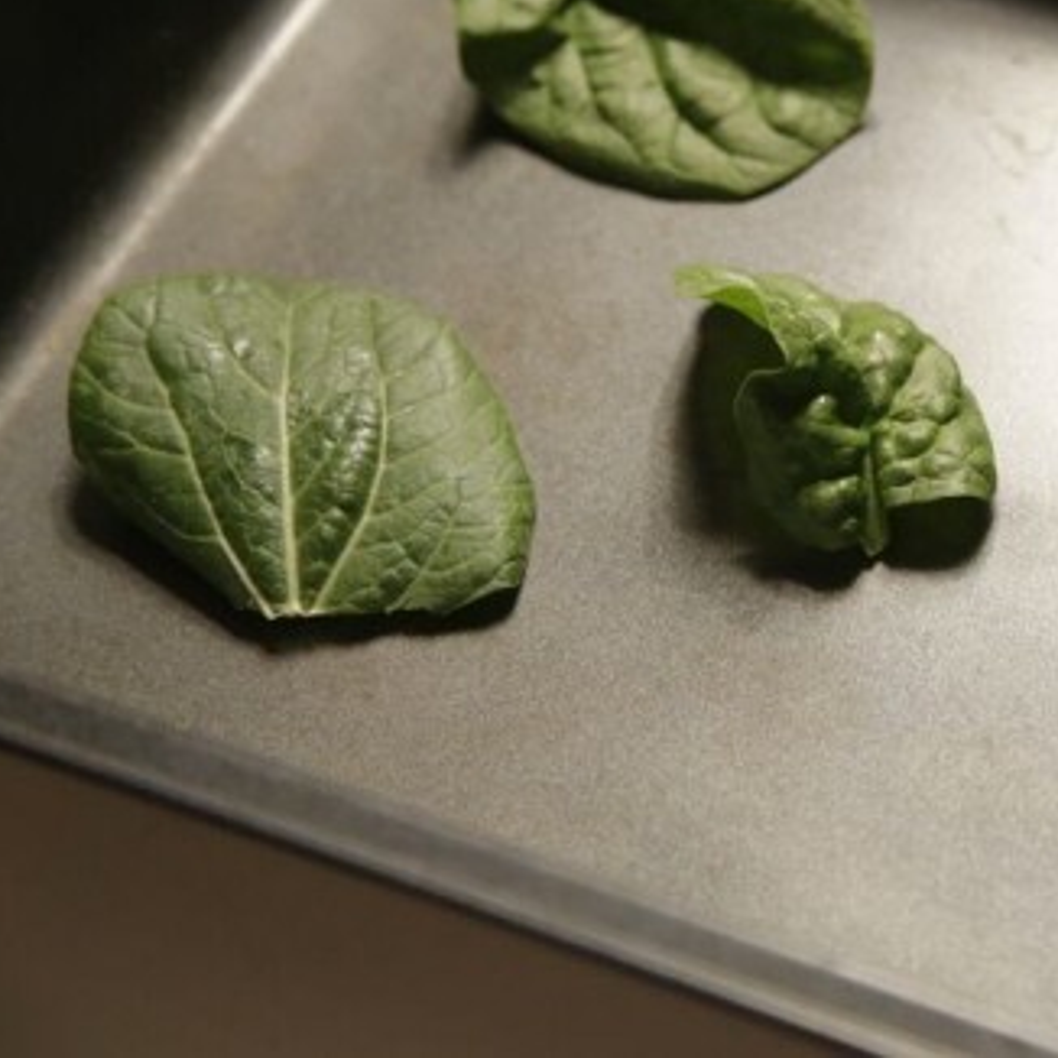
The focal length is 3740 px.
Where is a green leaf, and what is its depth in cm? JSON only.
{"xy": [303, 446], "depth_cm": 55.8}
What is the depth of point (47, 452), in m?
0.576
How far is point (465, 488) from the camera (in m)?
0.557
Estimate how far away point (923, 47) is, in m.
0.620
